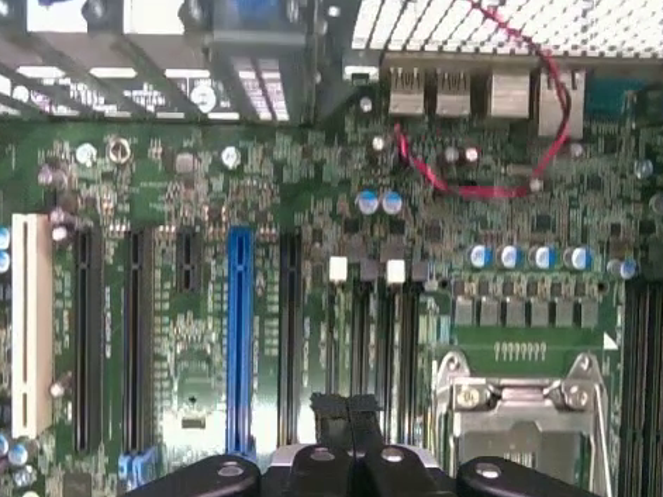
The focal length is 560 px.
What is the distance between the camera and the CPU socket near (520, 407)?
~22.7cm
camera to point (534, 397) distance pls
~22.8cm
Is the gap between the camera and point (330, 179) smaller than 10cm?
No
